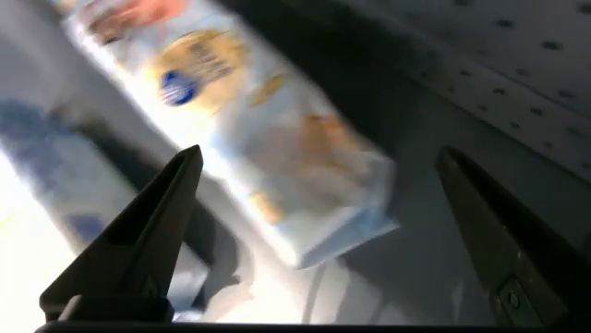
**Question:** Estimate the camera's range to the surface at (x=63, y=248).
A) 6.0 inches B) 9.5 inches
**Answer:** A

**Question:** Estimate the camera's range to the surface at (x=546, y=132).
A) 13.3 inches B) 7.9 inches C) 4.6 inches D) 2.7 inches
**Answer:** B

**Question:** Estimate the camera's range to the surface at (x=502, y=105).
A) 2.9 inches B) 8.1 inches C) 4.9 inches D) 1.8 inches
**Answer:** B

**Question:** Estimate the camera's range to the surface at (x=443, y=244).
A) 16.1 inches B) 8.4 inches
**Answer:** B

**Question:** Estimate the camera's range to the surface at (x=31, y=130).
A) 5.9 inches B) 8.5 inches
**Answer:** B

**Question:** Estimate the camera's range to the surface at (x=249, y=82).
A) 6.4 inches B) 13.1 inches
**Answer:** A

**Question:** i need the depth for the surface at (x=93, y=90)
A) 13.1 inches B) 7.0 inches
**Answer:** A

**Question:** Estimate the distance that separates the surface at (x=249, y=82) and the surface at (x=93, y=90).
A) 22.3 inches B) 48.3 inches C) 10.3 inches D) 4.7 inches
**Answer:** C

